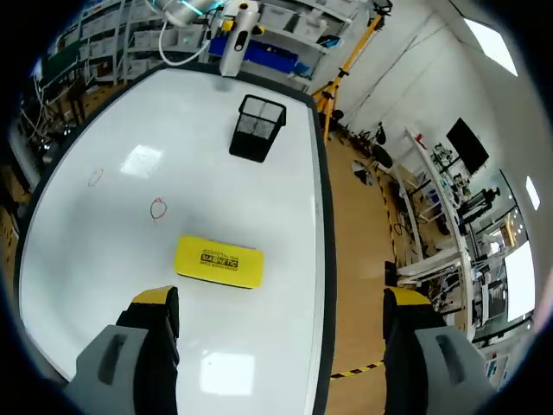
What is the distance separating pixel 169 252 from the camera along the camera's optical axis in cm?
20.4

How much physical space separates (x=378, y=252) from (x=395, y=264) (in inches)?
10.44

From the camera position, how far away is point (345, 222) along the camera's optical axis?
148.3 centimetres

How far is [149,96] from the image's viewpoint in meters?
0.317

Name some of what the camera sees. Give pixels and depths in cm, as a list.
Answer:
- eraser [218, 260]: 20.2 cm

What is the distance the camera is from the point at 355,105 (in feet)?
6.751

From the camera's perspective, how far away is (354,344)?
38.64 inches

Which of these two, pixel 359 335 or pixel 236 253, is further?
pixel 359 335

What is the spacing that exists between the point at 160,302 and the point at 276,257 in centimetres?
20.6

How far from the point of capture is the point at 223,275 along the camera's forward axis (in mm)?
196

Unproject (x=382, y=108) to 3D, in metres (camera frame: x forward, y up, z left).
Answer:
(1.995, 1.466, -1.440)

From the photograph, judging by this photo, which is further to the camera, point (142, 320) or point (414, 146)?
point (414, 146)

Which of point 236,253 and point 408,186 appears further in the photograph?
point 408,186

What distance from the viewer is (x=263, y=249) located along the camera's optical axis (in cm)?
25.9

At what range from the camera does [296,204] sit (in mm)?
323

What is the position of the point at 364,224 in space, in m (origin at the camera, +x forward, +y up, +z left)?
(1.576, -0.118, -0.776)

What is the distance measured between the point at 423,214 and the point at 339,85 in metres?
2.357

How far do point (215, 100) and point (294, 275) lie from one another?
45.1cm
